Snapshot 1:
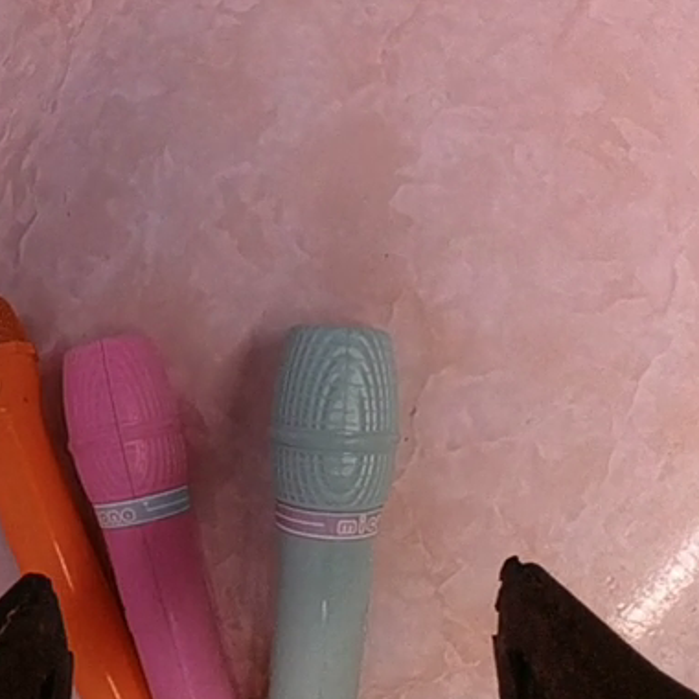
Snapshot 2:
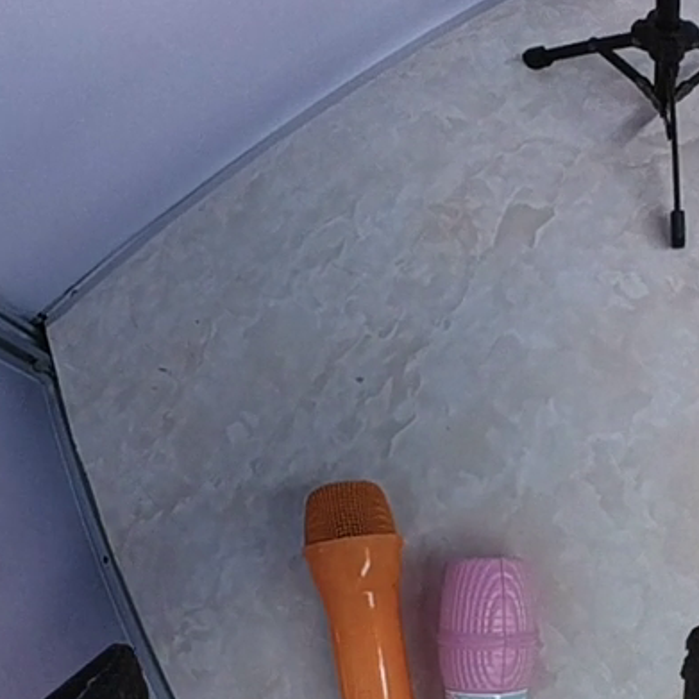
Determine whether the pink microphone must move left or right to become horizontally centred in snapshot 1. right
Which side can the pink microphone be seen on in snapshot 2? right
